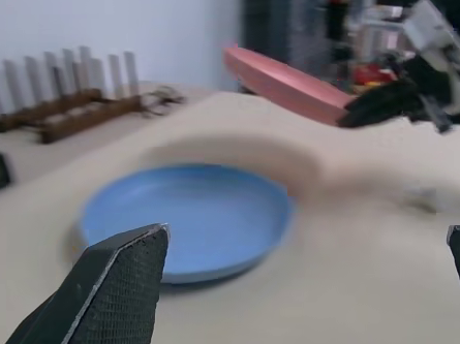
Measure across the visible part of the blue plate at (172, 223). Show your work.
Real size: about 17.7 cm
Opposite edges: (81, 223), (289, 223)
Size in pixels = 289 - 81 = 208 px
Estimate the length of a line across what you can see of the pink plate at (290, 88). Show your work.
Real size: about 13.6 cm
Opposite edges: (224, 59), (344, 112)
Size in pixels = sqrt((344 - 224)^2 + (112 - 59)^2) = 131 px
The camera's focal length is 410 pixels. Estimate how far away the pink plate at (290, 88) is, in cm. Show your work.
Depth = focal length * real size / size in pixels = 410 * 13.6 / 131 = 42.6 cm
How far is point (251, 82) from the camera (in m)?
0.397
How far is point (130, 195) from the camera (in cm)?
41.0
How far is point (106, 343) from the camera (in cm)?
6.9
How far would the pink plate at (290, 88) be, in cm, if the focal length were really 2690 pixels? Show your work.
Depth = focal length * real size / size in pixels = 2690 * 13.6 / 131 = 279.3 cm
